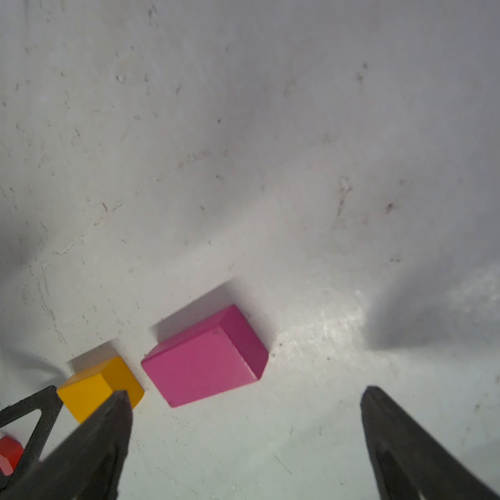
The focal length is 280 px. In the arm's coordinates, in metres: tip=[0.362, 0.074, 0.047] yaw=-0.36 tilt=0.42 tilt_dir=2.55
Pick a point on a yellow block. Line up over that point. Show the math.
Yellow block: pixel (91, 386)
Spot straight below the gripper: (275, 341)
Offset right in the image ~ -0.109 m
Offset up in the image ~ -0.055 m
Image right, in the arm's axes = (cos(yaw), sin(yaw)) = (cos(-0.36), sin(-0.36)) = (0.936, -0.352)
Image up, in the arm's axes = (-sin(yaw), cos(yaw)) = (0.352, 0.936)
Move = offset right * image right + offset up * image up = -0.109 * (0.936, -0.352) + (-0.055) * (0.352, 0.936) = (-0.121, -0.013) m
Goal = tip + move = (0.362, 0.074) + (-0.121, -0.013) = (0.241, 0.061) m
Length of the move = sqrt((-0.121)**2 + (-0.013)**2) = 0.122 m
Lined up before moving (within 0.02 m)? 0.122 >= 0.02, so no
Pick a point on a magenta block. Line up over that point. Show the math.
Magenta block: pixel (213, 358)
Spot straight below the gripper: (275, 341)
Offset right in the image ~ -0.023 m
Offset up in the image ~ -0.004 m
Image right, in the arm's axes = (cos(yaw), sin(yaw)) = (cos(-0.36), sin(-0.36)) = (0.936, -0.352)
Image up, in the arm's axes = (-sin(yaw), cos(yaw)) = (0.352, 0.936)
Move = offset right * image right + offset up * image up = -0.023 * (0.936, -0.352) + (-0.004) * (0.352, 0.936) = (-0.023, 0.004) m
Goal = tip + move = (0.362, 0.074) + (-0.023, 0.004) = (0.339, 0.078) m
Length of the move = sqrt((-0.023)**2 + 0.004**2) = 0.023 m
Lined up before moving (within 0.02 m)? 0.023 >= 0.02, so no
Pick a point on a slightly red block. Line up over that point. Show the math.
Slightly red block: pixel (8, 450)
Spot straight below the gripper: (275, 341)
Offset right in the image ~ -0.281 m
Offset up in the image ~ -0.218 m
Image right, in the arm's axes = (cos(yaw), sin(yaw)) = (cos(-0.36), sin(-0.36)) = (0.936, -0.352)
Image up, in the arm's axes = (-sin(yaw), cos(yaw)) = (0.352, 0.936)
Move = offset right * image right + offset up * image up = -0.281 * (0.936, -0.352) + (-0.218) * (0.352, 0.936) = (-0.340, -0.105) m
Goal = tip + move = (0.362, 0.074) + (-0.340, -0.105) = (0.022, -0.031) m
Length of the move = sqrt((-0.340)**2 + (-0.105)**2) = 0.356 m
Lined up before moving (within 0.02 m)? 0.356 >= 0.02, so no
